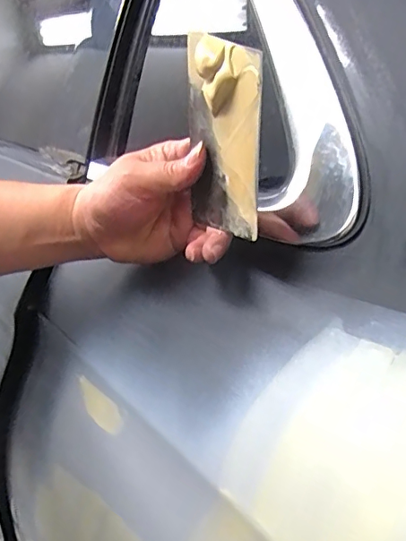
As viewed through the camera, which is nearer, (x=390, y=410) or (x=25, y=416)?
(x=390, y=410)

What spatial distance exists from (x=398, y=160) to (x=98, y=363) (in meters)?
0.258

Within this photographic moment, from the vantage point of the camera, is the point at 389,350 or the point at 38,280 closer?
the point at 389,350

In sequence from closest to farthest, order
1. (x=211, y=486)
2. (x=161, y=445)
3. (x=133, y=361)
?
(x=211, y=486) < (x=161, y=445) < (x=133, y=361)

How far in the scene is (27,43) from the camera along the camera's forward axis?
211.3 centimetres

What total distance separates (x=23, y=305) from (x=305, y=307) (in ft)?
0.978

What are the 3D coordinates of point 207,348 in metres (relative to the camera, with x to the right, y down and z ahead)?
(0.003, 0.051, 0.328)

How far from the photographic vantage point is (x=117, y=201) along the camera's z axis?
33.2 centimetres

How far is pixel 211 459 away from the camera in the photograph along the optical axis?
298 millimetres

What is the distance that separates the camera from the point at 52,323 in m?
0.457

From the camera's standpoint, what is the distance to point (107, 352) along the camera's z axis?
0.391m

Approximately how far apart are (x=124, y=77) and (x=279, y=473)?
1.290 ft

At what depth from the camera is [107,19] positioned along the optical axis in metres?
1.887

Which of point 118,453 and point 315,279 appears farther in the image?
point 118,453

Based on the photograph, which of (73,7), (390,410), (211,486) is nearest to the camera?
(390,410)

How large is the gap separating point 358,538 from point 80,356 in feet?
0.831

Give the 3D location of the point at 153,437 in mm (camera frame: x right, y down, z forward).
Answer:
(-33, 111, 339)

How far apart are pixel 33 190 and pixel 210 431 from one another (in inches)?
8.42

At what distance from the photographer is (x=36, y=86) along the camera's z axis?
2102 mm

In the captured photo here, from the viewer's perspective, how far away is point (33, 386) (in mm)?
480

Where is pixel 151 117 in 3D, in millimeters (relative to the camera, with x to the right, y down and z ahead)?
(-107, -314, 1049)

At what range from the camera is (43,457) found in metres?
0.462

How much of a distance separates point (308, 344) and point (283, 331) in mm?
19
